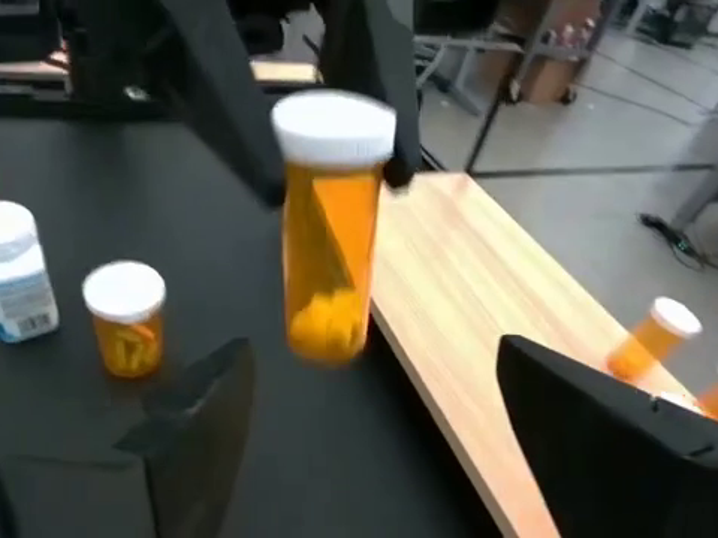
Given that the white cap at (334,126) won't move, must the barcode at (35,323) go left or right to reach it?
right
Please state whether the white cap at (334,126) is down or up from the barcode in the image frame.
up
To reach where the barcode sits, must the white cap at (334,126) move closer to the camera or farther from the camera?
farther
